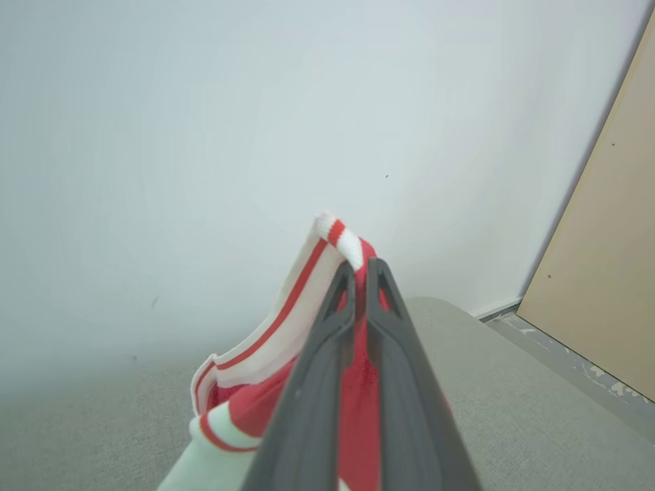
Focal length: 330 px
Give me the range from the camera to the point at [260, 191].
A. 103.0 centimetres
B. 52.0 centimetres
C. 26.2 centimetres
B.
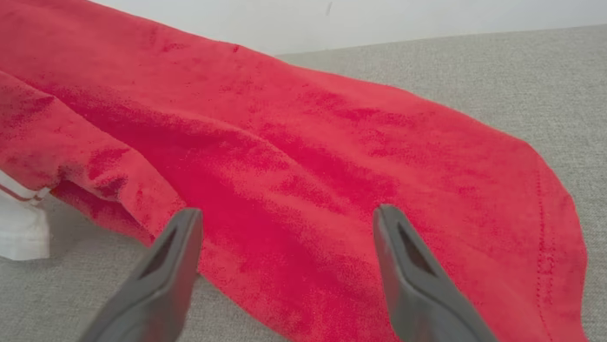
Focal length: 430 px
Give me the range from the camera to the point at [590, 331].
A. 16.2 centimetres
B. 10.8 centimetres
A.
